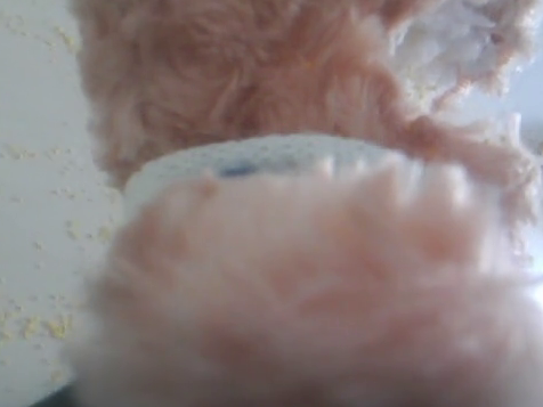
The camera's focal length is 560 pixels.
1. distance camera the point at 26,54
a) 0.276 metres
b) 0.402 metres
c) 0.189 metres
a) 0.276 metres
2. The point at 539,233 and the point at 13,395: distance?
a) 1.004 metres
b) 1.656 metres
a) 1.004 metres
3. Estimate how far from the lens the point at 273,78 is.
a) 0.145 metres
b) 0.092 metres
b) 0.092 metres
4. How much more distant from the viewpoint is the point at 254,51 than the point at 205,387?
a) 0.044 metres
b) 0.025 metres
b) 0.025 metres
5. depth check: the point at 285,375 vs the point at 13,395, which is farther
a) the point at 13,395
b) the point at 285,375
a) the point at 13,395
